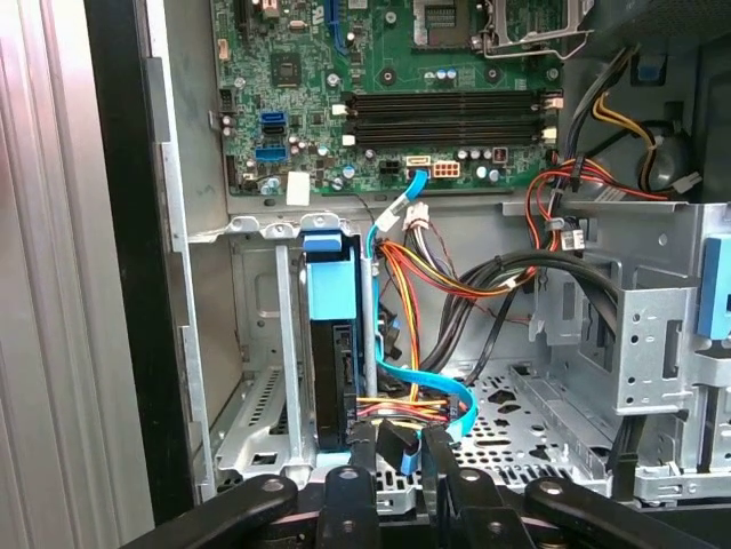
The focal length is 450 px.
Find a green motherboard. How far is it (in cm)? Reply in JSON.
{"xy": [348, 92], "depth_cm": 30.6}
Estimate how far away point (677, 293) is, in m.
0.21
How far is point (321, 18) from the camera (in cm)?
31.8
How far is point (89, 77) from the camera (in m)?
0.34
